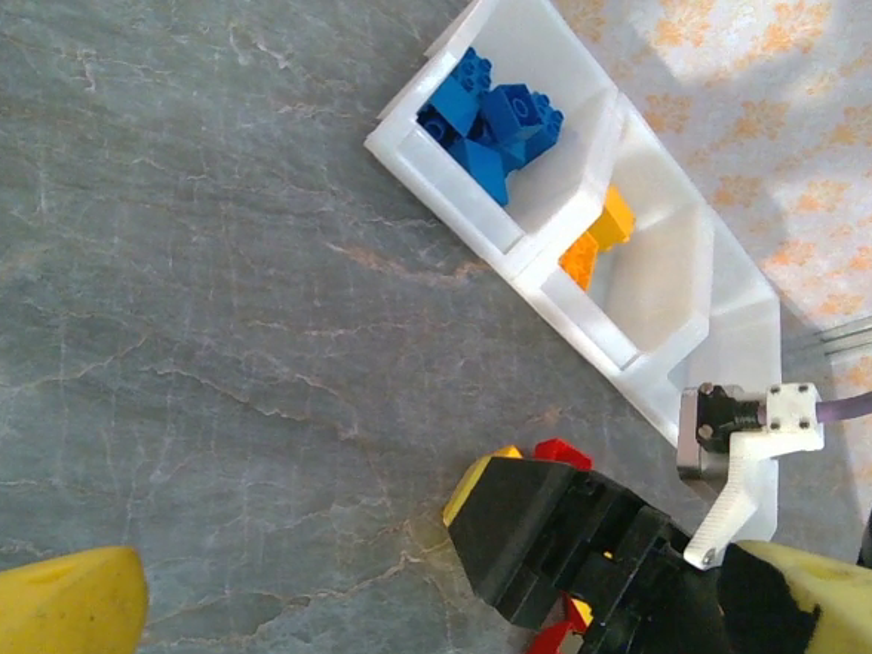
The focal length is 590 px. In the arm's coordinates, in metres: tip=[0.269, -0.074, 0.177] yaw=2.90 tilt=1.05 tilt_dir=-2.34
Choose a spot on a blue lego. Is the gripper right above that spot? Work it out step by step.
Blue lego: at (479, 159)
Going straight down, the gripper lands at: (135, 590)
Offset right in the image ~ 0.151 m
Offset up in the image ~ 0.252 m
Image right, in the arm's axes = (cos(yaw), sin(yaw)) = (cos(2.90), sin(2.90)) = (-0.971, 0.239)
Image up, in the arm's axes = (-sin(yaw), cos(yaw)) = (-0.239, -0.971)
Move = offset right * image right + offset up * image up = 0.151 * (-0.971, 0.239) + 0.252 * (-0.239, -0.971) = (-0.207, -0.209) m
New position = tip + move = (0.269, -0.074) + (-0.207, -0.209) = (0.062, -0.283) m
Length of the move = sqrt((-0.207)**2 + (-0.209)**2) = 0.294 m
Lined up (within 0.02 m)? 0.294 >= 0.02, so no
